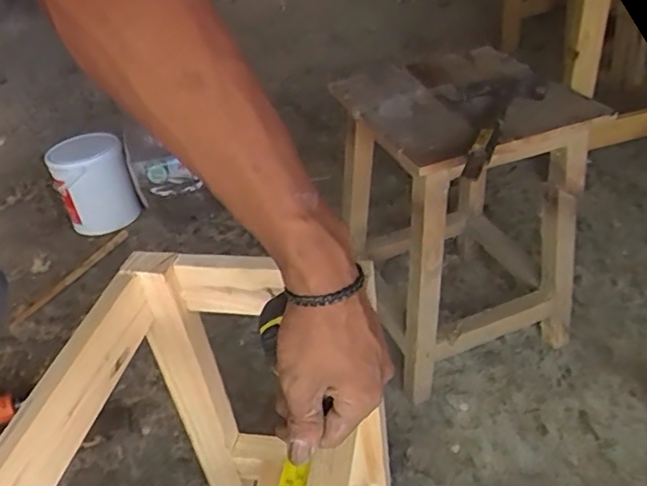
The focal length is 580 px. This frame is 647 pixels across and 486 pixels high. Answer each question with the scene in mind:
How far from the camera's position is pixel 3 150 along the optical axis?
1985 millimetres

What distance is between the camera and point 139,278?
0.601 meters

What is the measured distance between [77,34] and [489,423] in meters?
0.848

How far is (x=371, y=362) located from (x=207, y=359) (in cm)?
36.5

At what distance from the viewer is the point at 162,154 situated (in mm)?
1361

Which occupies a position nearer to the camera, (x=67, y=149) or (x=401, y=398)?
(x=401, y=398)

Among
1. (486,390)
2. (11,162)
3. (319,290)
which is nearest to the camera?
(319,290)

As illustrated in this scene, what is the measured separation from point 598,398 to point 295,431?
774mm

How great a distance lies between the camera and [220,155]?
0.329 meters

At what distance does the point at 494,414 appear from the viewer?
944 mm

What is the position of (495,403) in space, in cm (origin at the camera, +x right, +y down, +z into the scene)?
(28.8, 26.8, 97.0)

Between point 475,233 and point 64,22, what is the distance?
37.99 inches

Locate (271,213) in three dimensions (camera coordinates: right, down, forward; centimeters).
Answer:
(-3.0, -1.7, 34.3)

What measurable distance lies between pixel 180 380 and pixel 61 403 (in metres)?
0.217

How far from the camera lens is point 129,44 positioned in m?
0.298

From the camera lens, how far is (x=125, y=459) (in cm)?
93.1

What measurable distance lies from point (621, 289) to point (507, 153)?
0.617 metres

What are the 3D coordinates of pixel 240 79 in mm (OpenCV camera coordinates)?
(-45, -89, 316)

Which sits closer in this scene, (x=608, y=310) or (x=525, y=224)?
(x=608, y=310)

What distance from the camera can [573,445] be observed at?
90.5 cm

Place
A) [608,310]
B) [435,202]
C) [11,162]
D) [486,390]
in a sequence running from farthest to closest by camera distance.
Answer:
[11,162] > [608,310] > [486,390] > [435,202]

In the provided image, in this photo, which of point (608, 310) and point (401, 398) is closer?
point (401, 398)

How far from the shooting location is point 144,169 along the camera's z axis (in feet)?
4.492
